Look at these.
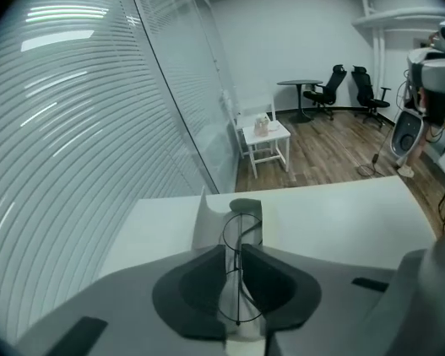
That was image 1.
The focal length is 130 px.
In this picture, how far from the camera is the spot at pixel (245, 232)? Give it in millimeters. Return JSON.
{"result_mm": 168}
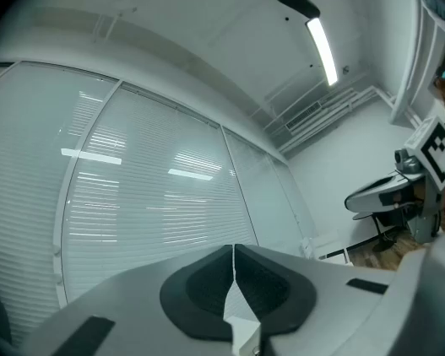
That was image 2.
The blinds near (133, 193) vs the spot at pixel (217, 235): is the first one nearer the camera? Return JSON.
{"result": true}
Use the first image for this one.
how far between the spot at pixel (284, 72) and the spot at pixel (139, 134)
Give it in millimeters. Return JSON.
{"result_mm": 2841}
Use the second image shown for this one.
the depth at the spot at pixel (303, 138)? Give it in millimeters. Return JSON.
{"result_mm": 2673}
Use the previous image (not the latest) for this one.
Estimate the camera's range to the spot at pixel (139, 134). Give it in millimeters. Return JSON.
{"result_mm": 373}
